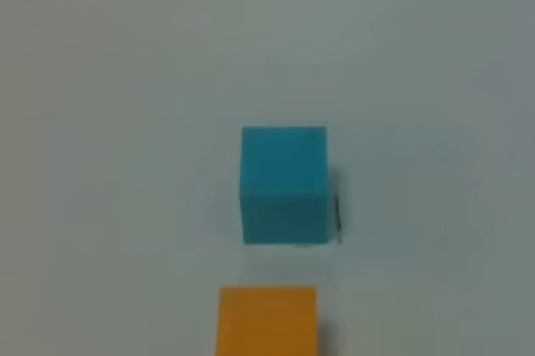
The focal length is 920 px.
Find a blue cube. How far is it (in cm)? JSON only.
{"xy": [284, 177], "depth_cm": 41.9}
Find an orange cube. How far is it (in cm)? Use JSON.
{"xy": [268, 324], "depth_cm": 37.2}
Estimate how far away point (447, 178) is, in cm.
47.0
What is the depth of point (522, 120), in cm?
49.6
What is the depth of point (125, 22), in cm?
54.0
